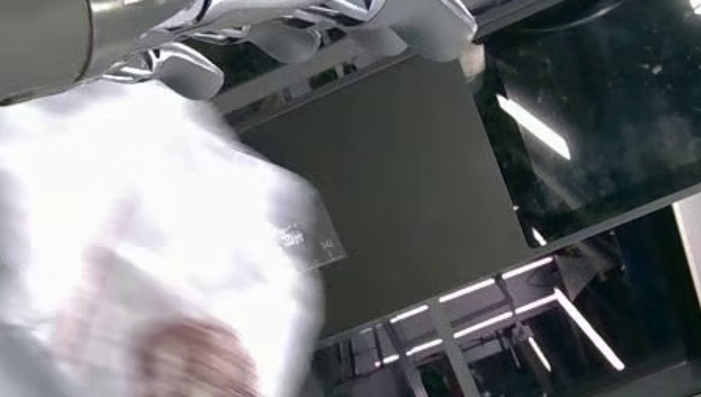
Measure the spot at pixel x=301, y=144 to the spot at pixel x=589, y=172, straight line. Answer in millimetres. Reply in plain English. The actual distance between the spot at pixel x=301, y=144 and the spot at pixel x=589, y=172 is close to 170 mm.
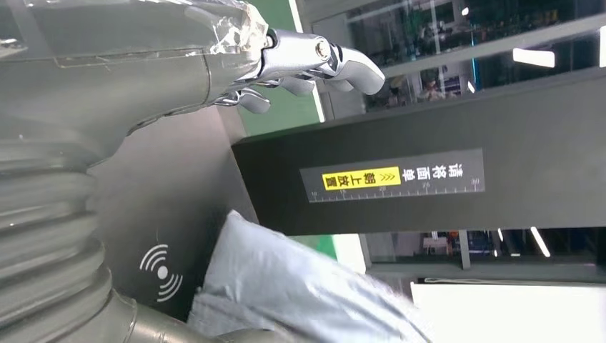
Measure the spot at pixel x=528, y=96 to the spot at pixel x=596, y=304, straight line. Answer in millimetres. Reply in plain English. The actual distance between the spot at pixel x=528, y=96 and the spot at pixel x=596, y=304 is close to 3055 mm.
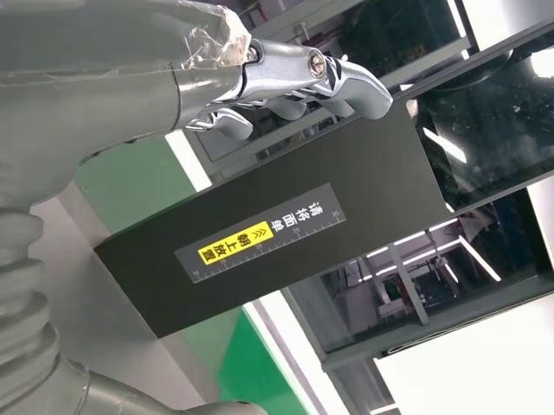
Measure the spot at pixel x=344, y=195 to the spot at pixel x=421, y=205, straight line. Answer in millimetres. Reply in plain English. The actual distance between the spot at pixel x=344, y=195 and the spot at pixel x=421, y=205 is close to 84 mm.
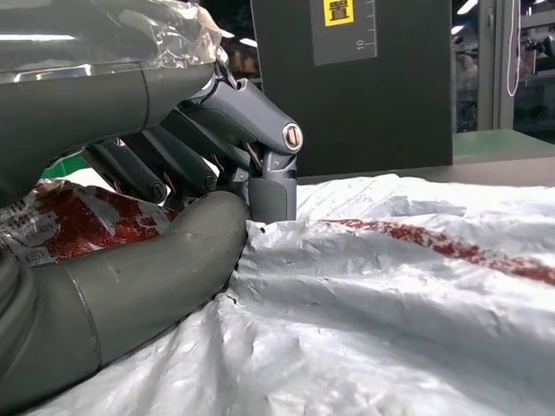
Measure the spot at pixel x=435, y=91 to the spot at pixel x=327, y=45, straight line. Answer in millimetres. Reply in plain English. The actual distance between the spot at pixel x=435, y=91 and the spot at pixel x=327, y=45 is close to 91 mm.
